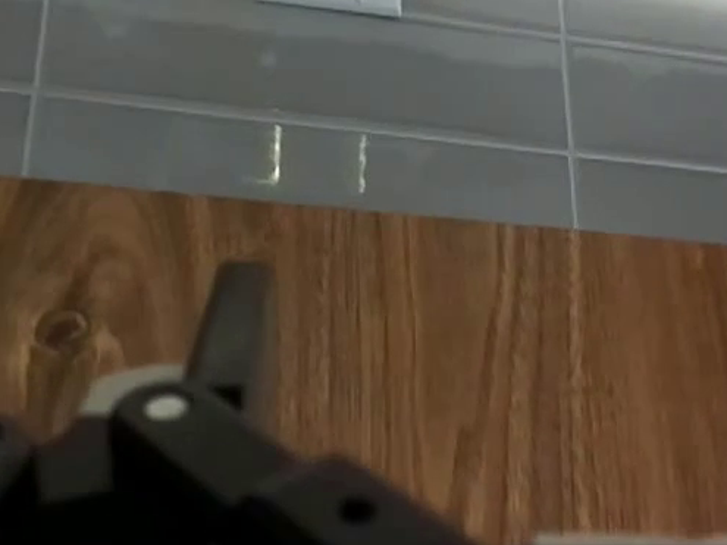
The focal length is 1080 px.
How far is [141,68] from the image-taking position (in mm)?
695

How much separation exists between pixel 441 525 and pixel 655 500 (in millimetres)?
329

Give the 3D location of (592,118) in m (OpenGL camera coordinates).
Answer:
(0.166, 0.113, -0.778)

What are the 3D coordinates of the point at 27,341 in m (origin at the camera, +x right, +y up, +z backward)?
(-0.112, -0.023, -0.362)

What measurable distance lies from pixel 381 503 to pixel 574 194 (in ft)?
2.26

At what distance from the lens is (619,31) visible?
79.8cm

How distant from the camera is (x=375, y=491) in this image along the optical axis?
0.315 feet

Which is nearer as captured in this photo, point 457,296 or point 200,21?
point 457,296

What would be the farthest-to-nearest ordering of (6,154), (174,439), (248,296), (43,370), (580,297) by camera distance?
(6,154), (580,297), (43,370), (248,296), (174,439)

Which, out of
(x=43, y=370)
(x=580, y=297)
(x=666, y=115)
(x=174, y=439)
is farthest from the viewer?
(x=666, y=115)

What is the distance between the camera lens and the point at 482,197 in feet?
2.44

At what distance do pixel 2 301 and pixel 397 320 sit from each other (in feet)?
0.45

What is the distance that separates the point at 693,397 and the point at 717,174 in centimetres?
42.2

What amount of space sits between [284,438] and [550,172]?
17.31 inches

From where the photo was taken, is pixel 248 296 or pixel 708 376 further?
pixel 708 376

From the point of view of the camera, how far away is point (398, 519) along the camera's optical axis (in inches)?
3.64

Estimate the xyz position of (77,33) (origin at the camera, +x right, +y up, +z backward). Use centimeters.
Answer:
(-18.6, 15.6, -68.7)

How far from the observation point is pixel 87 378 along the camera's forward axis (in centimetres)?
36.4

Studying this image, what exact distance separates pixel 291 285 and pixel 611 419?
0.421ft

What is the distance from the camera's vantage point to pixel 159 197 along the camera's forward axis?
0.39 meters

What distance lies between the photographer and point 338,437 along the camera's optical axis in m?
0.38

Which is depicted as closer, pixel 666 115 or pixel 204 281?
pixel 204 281

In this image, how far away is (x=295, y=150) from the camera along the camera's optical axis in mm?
716
